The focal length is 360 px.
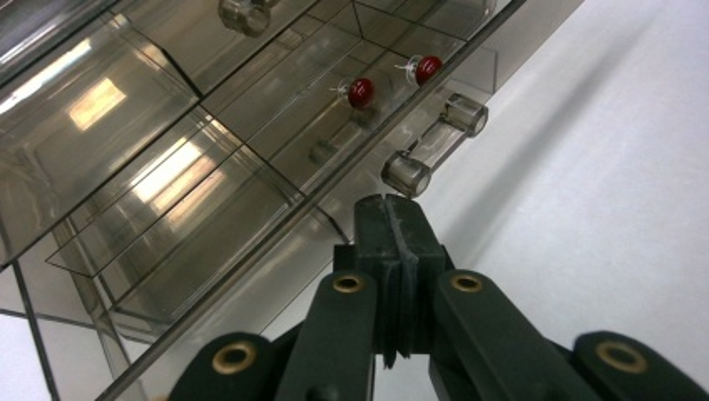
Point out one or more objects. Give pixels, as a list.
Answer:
- clear bar handle (435, 144)

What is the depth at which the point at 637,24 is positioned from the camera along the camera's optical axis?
173 millimetres

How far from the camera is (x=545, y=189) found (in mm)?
144

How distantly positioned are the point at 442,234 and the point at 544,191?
0.044 metres

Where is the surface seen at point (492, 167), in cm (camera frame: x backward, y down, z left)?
(-15.5, -1.4, -5.9)

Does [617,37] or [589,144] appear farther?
[617,37]

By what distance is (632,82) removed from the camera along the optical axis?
0.158m

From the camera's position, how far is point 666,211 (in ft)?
0.421

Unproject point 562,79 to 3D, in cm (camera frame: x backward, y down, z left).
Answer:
(-16.8, -5.7, -9.7)

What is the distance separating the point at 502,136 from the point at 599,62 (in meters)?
0.060

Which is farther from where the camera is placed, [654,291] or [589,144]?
[589,144]

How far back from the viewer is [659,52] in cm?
16.2

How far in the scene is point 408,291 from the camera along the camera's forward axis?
0.072 metres

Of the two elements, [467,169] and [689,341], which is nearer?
[689,341]

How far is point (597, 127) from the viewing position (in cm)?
15.1

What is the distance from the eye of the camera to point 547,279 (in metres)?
0.127

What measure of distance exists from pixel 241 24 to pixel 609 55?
16.7 cm

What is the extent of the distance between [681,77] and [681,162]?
0.147 feet
